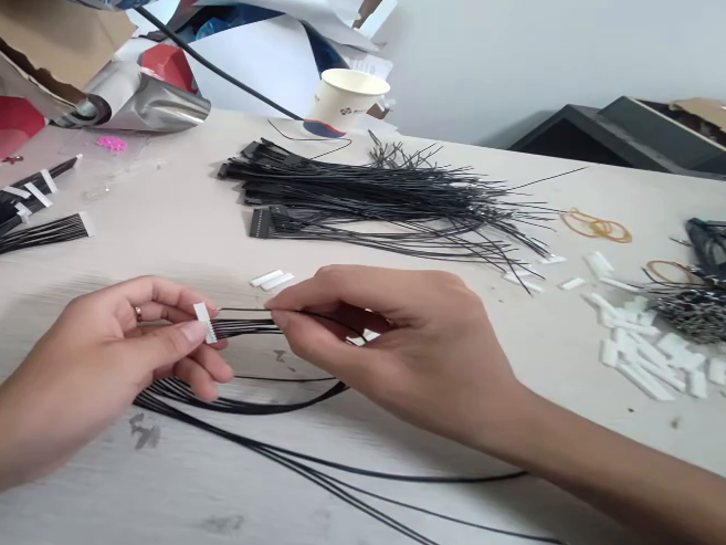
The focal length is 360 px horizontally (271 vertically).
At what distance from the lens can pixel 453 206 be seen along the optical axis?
0.415m

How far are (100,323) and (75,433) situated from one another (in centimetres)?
5.4

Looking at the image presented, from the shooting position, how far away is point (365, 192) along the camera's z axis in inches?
14.91

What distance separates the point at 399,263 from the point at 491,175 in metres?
0.203

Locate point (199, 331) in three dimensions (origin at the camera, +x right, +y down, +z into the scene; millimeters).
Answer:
(-78, 43, 178)

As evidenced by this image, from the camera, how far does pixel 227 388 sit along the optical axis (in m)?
0.209

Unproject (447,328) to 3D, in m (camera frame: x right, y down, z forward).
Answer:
(0.027, 0.026, 0.166)

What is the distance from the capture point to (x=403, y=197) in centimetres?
39.6

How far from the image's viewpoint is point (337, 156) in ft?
1.407

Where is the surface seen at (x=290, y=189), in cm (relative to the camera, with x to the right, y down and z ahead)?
(-5.8, -10.2, 33.9)

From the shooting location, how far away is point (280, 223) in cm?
30.8

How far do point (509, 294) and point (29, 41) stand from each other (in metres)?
0.442

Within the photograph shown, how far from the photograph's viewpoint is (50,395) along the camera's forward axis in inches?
4.17

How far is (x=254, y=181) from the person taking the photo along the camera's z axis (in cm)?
32.8

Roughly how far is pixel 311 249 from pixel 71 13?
321mm

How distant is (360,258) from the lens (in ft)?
1.088
